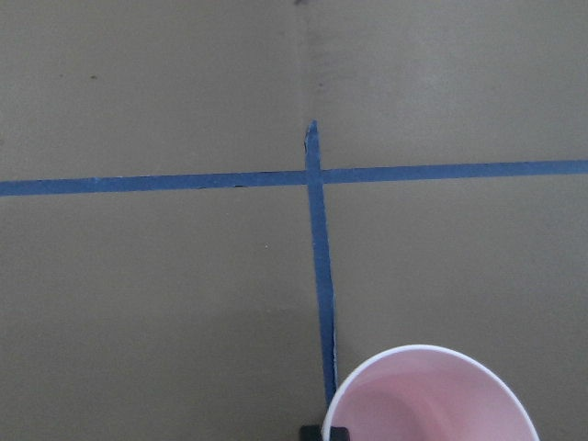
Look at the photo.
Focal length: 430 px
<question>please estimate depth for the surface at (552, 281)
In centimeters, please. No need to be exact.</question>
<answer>about 26 centimeters</answer>
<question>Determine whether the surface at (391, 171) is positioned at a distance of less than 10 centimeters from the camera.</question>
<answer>no</answer>
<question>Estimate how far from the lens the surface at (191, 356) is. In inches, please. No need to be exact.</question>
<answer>about 9 inches</answer>
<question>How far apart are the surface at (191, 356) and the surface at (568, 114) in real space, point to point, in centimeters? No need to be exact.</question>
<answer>about 30 centimeters</answer>
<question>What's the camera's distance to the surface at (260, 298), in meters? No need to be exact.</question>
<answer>about 0.25 meters</answer>
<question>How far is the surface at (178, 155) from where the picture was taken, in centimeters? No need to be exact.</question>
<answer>about 27 centimeters</answer>
